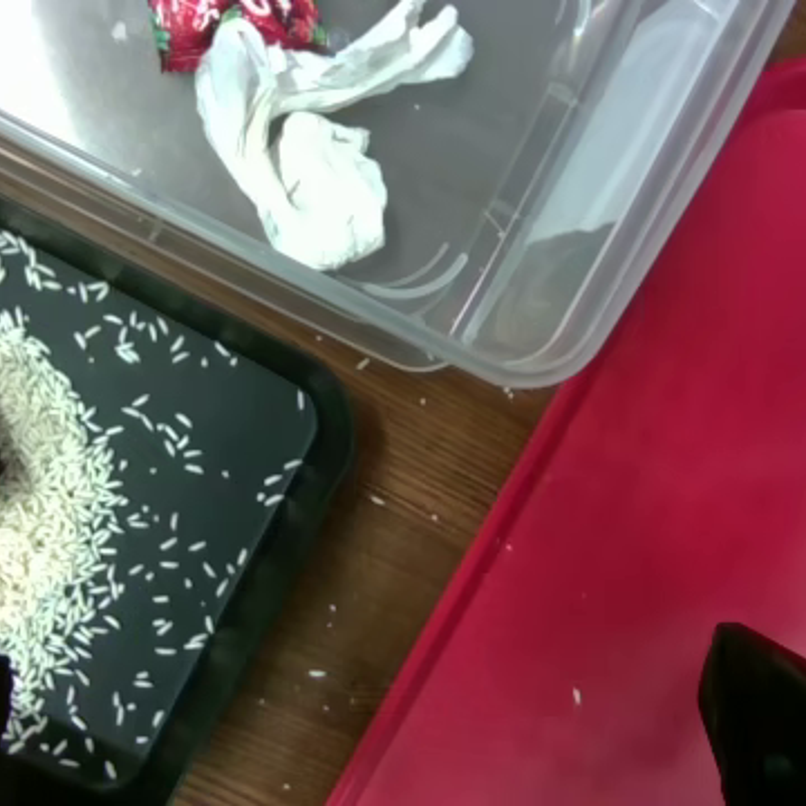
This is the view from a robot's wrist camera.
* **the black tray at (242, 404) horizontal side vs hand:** left
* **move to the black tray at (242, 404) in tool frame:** left 3.9 cm, down 4.1 cm, forward 16.1 cm
